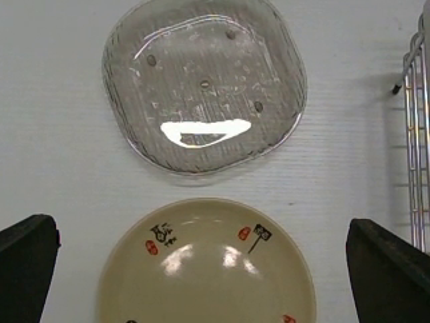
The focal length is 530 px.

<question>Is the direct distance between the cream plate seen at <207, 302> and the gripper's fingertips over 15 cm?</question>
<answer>Yes</answer>
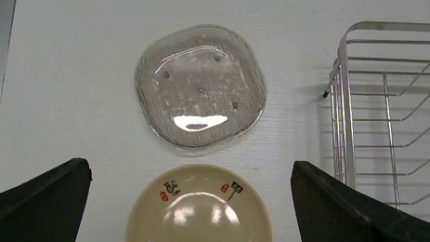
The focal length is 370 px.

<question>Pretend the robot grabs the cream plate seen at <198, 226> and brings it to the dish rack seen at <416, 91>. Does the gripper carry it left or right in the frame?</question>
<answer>Right</answer>
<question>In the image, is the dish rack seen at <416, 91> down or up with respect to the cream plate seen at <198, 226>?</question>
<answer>Up</answer>
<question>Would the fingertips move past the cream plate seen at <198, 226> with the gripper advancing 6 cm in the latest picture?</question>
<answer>No</answer>
